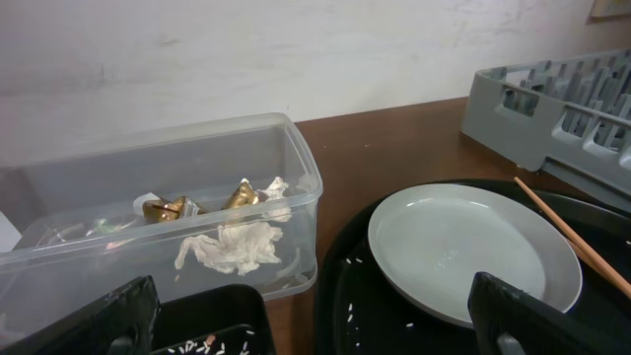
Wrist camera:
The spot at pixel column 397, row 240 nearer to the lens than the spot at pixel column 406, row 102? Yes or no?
yes
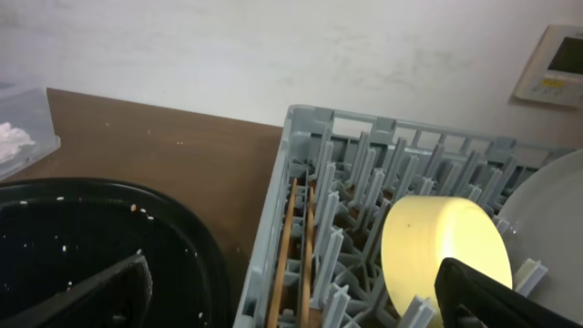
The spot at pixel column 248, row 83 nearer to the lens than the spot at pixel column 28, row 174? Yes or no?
no
